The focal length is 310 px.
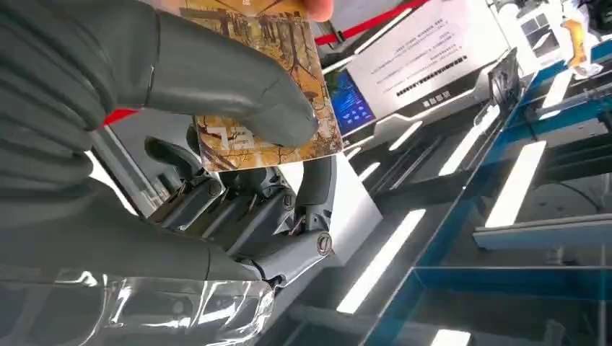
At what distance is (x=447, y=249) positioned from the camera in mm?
3002

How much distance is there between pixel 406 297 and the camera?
8.065ft

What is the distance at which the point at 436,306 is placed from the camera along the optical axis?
7.601 ft

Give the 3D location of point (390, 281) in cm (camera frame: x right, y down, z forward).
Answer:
(85.2, 108.5, 317.8)

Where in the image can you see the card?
(298, 63)

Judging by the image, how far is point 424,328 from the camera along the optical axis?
7.278ft

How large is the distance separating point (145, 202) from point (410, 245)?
2.94 metres

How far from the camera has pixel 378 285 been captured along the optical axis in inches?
125.39

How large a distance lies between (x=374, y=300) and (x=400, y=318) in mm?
660

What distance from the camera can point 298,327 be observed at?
3476mm

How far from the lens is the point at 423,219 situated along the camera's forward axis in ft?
12.67

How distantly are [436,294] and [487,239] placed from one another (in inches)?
24.34

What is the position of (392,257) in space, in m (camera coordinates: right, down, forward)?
(0.953, 0.910, 3.437)

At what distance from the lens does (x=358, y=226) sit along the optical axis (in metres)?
4.44

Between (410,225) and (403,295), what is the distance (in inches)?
57.81
